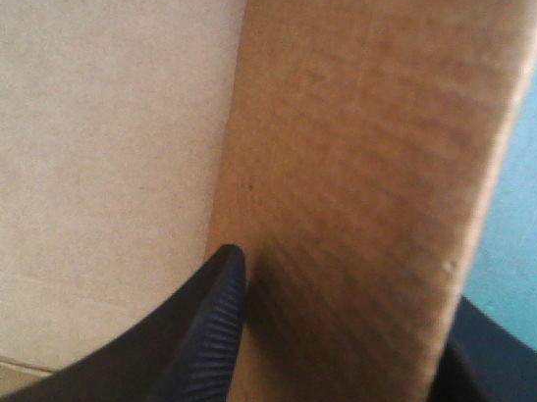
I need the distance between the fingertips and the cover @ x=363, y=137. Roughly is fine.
~0.05 meters
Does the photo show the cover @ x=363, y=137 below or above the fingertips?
above
